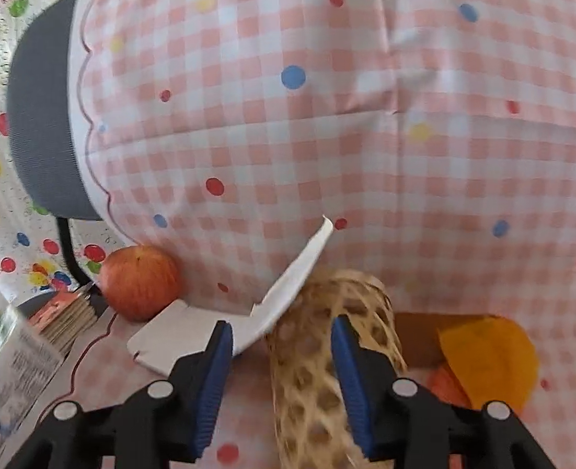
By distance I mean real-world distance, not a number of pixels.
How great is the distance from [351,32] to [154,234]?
0.243 m

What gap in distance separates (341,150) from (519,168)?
0.443 feet

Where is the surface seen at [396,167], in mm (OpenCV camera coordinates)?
(73, -46, 207)

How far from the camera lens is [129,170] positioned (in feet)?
0.832

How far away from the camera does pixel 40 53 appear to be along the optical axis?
0.776 feet

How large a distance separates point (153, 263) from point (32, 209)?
0.406 meters

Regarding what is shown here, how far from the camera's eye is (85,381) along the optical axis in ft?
0.722

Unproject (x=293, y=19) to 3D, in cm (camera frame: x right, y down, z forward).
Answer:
(0.4, -13.5, 16.9)

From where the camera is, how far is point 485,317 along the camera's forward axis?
206mm

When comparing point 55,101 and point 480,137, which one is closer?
point 480,137

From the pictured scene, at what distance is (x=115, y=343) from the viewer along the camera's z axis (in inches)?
10.22

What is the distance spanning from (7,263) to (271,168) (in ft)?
2.366

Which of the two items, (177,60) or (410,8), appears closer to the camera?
(410,8)

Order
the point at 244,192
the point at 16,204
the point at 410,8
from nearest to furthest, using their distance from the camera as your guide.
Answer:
the point at 410,8 → the point at 244,192 → the point at 16,204

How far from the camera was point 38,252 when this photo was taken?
52.7 centimetres

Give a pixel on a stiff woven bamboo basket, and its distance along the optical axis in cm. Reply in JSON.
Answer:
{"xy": [333, 401], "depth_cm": 13.1}

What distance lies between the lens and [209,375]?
8.4cm

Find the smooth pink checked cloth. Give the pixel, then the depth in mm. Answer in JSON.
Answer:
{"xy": [385, 134], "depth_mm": 197}

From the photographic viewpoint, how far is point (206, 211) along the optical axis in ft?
0.830
